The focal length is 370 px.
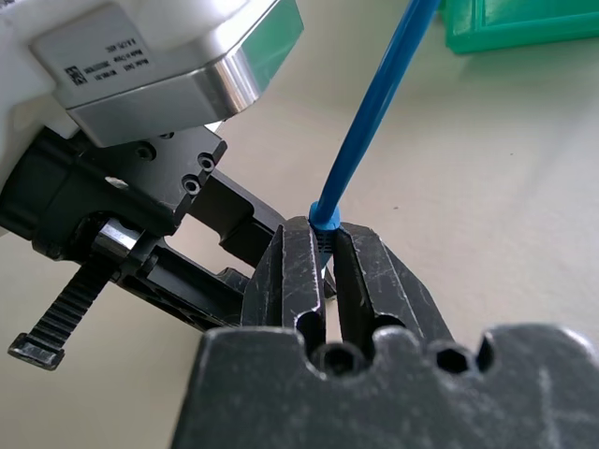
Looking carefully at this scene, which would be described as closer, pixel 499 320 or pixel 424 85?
pixel 499 320

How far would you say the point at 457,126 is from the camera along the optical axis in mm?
171

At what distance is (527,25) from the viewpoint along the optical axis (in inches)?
6.75

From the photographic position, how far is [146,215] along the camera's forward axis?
0.10 meters

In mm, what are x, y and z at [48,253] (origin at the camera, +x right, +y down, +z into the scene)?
(-67, 8, 100)

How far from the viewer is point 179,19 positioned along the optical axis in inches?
2.22

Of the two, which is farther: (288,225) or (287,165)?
(287,165)

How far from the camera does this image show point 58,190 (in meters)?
0.09

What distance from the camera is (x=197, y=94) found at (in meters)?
0.07

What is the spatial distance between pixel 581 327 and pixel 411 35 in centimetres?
11.5

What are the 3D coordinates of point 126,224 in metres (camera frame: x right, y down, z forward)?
(-0.047, 0.001, 0.103)

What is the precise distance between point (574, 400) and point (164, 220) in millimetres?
90

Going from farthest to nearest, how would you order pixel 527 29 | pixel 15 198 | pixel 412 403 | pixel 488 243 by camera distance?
pixel 527 29
pixel 488 243
pixel 15 198
pixel 412 403

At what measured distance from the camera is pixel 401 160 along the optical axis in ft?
0.56

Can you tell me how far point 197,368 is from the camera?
0.151 feet

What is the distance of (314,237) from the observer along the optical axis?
0.289 feet

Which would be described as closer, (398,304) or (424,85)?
(398,304)

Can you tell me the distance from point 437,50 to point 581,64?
0.214 feet

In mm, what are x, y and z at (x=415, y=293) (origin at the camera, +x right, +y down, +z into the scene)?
(23, 14, 71)

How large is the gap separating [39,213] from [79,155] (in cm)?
2.0

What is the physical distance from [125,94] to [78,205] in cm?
3.8

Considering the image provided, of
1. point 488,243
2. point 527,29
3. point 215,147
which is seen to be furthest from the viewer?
point 527,29
